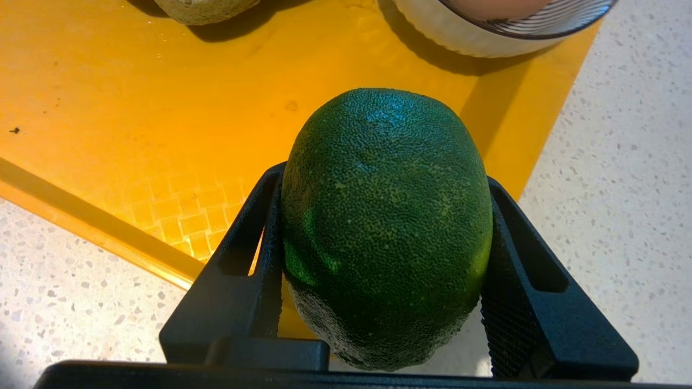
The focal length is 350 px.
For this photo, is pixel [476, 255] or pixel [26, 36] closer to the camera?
pixel [476, 255]
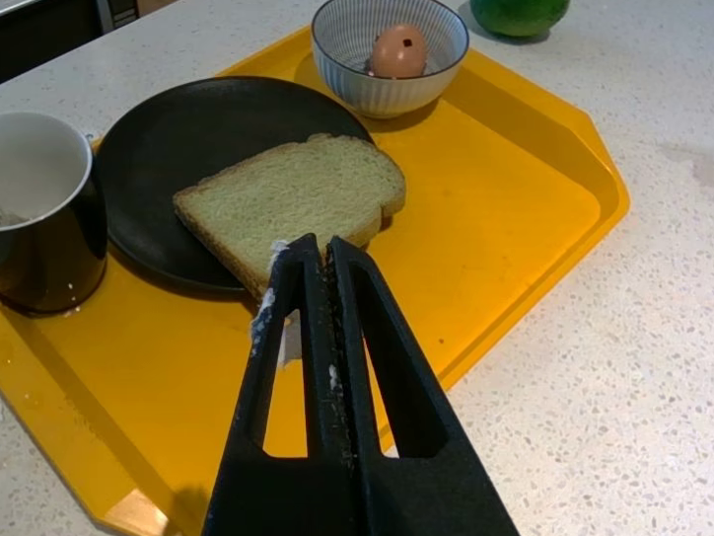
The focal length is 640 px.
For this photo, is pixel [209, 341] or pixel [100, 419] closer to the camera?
pixel [100, 419]
